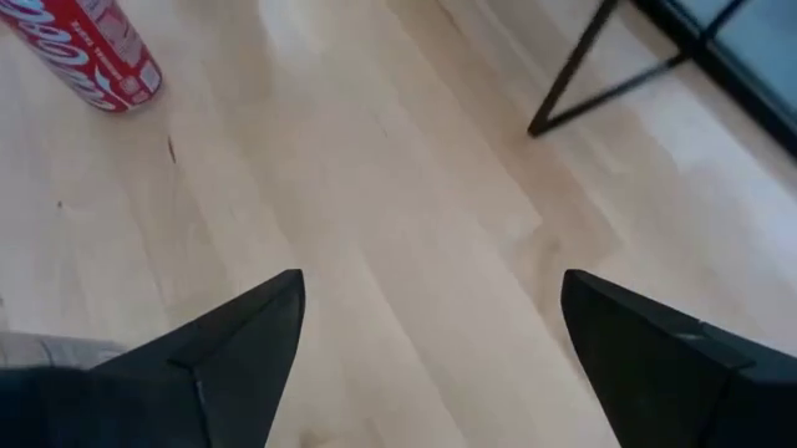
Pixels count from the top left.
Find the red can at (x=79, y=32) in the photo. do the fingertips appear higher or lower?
In the photo, the fingertips appear lower than the red can at (x=79, y=32).
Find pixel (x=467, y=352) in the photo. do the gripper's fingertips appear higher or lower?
The gripper's fingertips are higher in the photo.
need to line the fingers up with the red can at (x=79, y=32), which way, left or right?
Going by the photo, left.
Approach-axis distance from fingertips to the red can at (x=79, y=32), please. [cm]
About 20 cm along the axis.
